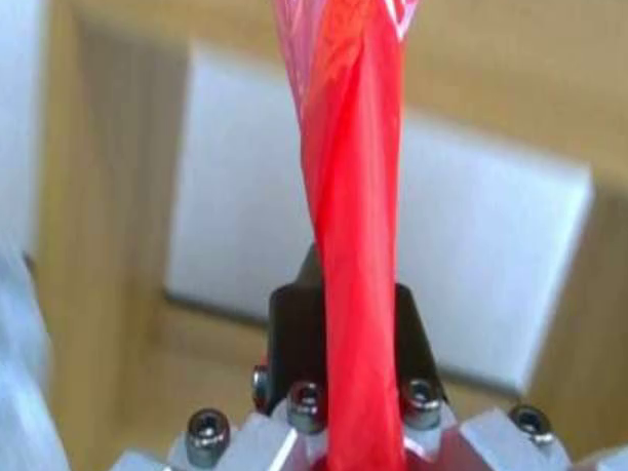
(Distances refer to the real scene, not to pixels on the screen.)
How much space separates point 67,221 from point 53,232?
0.046 feet

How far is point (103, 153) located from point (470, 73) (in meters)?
0.238

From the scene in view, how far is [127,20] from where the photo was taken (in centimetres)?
26.6

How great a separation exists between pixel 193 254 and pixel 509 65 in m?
0.602

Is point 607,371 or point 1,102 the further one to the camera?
point 1,102

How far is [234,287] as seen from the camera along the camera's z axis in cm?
79.9

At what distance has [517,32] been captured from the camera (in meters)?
0.262

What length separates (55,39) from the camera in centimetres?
25.3

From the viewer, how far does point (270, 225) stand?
81.5cm

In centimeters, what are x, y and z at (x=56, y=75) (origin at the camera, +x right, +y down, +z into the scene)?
(-13.4, -6.3, 25.5)

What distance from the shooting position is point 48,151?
0.268 metres

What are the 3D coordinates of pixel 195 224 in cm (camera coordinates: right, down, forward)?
(-18.8, -1.3, 78.6)

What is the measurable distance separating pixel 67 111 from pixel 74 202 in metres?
0.048

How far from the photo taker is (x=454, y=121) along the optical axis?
275 mm

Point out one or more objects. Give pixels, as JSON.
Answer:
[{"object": "twisted wrapper", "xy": [353, 212]}]

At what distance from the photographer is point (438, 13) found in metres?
0.261
